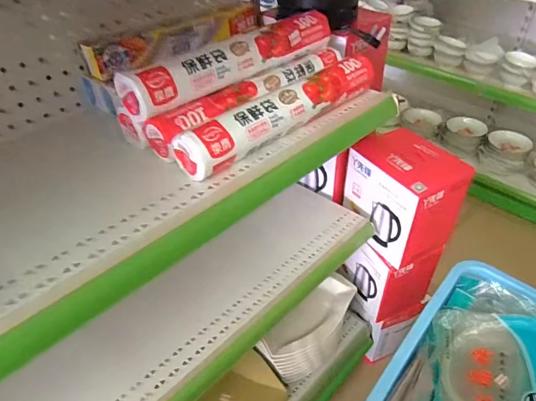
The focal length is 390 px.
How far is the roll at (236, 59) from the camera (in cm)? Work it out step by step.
Endpoints: (121, 100), (330, 31)
Real size ≈ 31.0 cm
Size in pixels = √((330 - 121)² + (100 - 31)²) = 220 px
Distance from the camera = focal length × real size / size in pixels = 390 × 31.0 / 220 = 55.0 cm
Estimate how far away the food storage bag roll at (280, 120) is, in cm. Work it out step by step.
Endpoints: (177, 164), (373, 67)
Real size ≈ 30.4 cm
Size in pixels = √((373 - 177)² + (164 - 67)²) = 219 px
Distance from the camera = focal length × real size / size in pixels = 390 × 30.4 / 219 = 54.1 cm
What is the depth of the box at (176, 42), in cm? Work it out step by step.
Endpoints: (85, 64), (259, 20)
Real size ≈ 29.7 cm
Size in pixels = √((259 - 85)² + (64 - 20)²) = 179 px
Distance from the camera = focal length × real size / size in pixels = 390 × 29.7 / 179 = 64.7 cm
